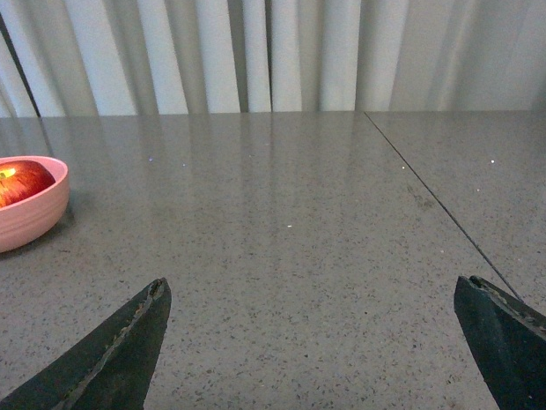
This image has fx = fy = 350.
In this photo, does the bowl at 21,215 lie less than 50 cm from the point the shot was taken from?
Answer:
yes
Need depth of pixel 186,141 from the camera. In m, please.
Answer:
0.570 m
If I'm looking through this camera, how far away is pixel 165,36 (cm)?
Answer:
63.5 cm
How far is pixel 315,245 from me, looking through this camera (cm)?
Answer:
32.1 cm
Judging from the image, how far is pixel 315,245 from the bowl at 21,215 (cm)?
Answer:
24.9 cm
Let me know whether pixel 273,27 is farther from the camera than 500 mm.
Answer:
yes
